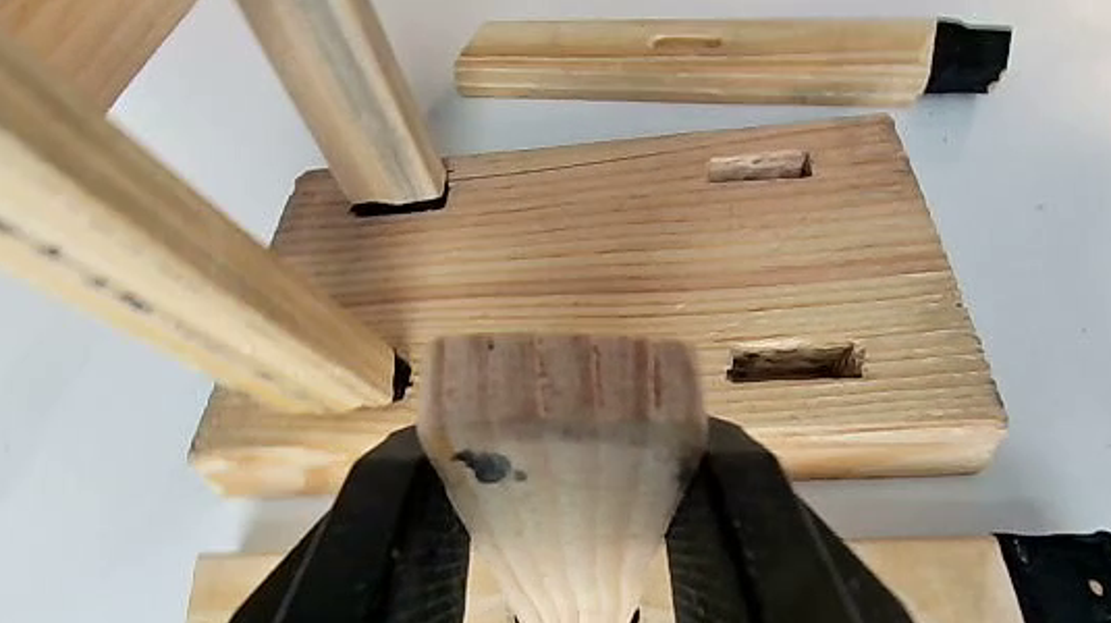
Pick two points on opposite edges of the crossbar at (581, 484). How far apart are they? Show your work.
Real size ~ 3.0 cm
Edge pixels: (445, 484), (686, 484)
Apparent size = 686 - 445 = 241 px
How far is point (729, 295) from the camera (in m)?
0.18
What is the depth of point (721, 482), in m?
0.07
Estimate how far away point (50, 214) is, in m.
0.10
